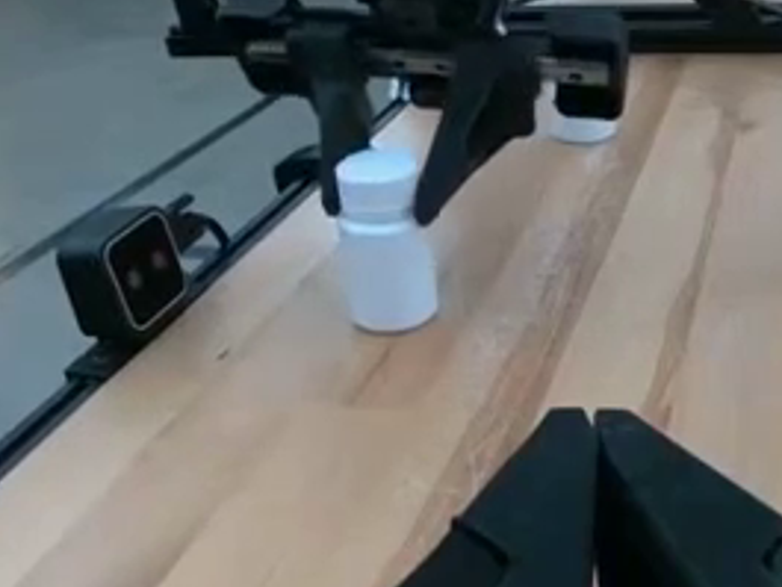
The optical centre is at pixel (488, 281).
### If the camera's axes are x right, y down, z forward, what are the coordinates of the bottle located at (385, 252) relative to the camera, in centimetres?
(-4.3, -1.3, 39.7)

